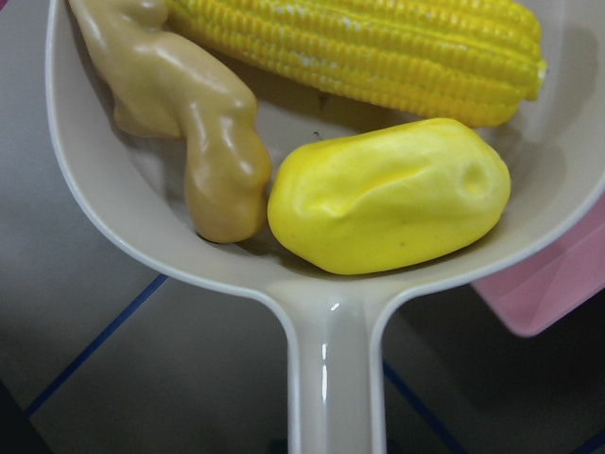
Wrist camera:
Input: Find the distance between point (x=430, y=15) and the camera.
1: 31.1 cm
2: 15.0 cm
Output: 2
Input: Find the distance between point (x=432, y=407) and the camera.
1: 29.2 cm
2: 19.9 cm
3: 63.2 cm
4: 43.0 cm
Output: 4
Input: Find the distance between point (x=424, y=100) and the camera.
1: 9.0 cm
2: 55.2 cm
3: 30.1 cm
4: 16.4 cm
Output: 4
Input: Find the distance between point (x=584, y=257) and the camera.
1: 167.4 cm
2: 36.8 cm
3: 356.8 cm
4: 78.5 cm
Output: 2
Input: Find the distance between point (x=305, y=134) and the camera.
1: 4.8 cm
2: 7.7 cm
3: 19.7 cm
4: 12.3 cm
Output: 3
Input: Find the distance between point (x=285, y=273) and the camera.
1: 23.1 cm
2: 16.2 cm
Output: 2
Input: Report the depth value at point (x=447, y=211).
1: 23.7 cm
2: 14.6 cm
Output: 2
